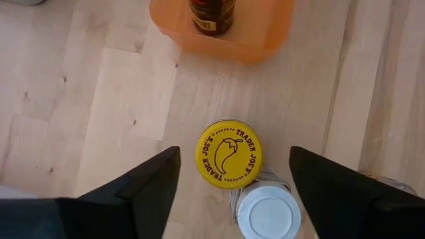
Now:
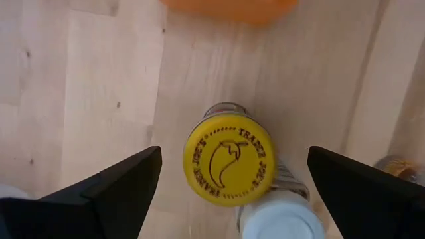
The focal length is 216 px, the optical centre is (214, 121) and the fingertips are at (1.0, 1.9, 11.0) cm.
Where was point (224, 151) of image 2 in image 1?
[225, 146]
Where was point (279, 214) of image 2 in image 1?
[266, 195]
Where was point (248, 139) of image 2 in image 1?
[242, 137]
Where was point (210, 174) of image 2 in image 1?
[214, 163]
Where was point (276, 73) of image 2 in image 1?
[265, 100]
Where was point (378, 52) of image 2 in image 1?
[343, 86]
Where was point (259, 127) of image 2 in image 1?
[251, 130]
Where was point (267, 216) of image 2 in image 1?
[257, 196]
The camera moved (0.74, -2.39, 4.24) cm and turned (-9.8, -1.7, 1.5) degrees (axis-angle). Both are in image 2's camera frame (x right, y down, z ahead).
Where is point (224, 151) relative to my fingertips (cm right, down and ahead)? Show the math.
Match in image 1: (225, 146)
Lens distortion: small
Corrected for the turn = (225, 146) rotated by (9.8, 1.7, -1.5) degrees = (232, 109)
Shift in y = 109 - 151 = -42 px
Pixels from centre = 109 - 121 = -12 px
Depth = (focal length * move down - pixels from centre * move ahead) / shift = (216 * (-2.39) - (-12) * 4.24) / (-42) = (-516.24 - (-50.88)) / (-42) = -465.36 / (-42) = 11.1 cm
Right of the camera = (x - centre x) * depth / focal length = (224 - 214) * 11.1 / 216 = 0.5 cm
Down from the camera = (y - centre y) * depth / focal length = (151 - 121) * 11.1 / 216 = 1.5 cm
Offset = (right, down, depth) - fingertips = (0.5, 1.5, 11.1) - (1.0, 1.9, 11.0) = (-0.5, -0.4, 0.1) cm
Between the fingers? yes
